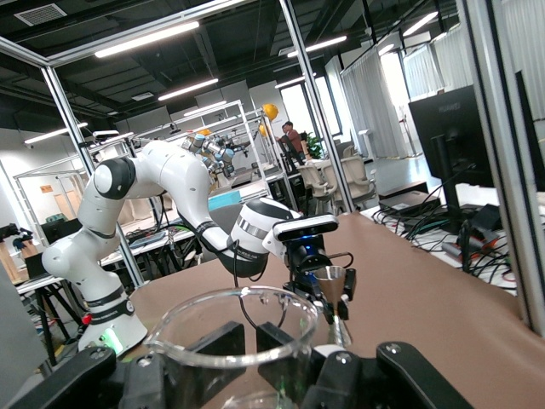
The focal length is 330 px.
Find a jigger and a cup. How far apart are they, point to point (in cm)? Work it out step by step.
Jigger: at (329, 276), depth ≈ 45.9 cm
Cup: at (235, 347), depth ≈ 13.5 cm
Gap across the image ≈ 10.2 cm
Depth gap = 45.9 − 13.5 = 32.4 cm
Straight-line distance = √(gap across the image² + depth gap²) = √(10.2² + 32.4²) = 34.0 cm
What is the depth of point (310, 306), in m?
0.137
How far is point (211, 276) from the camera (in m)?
1.474
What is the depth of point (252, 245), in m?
0.586
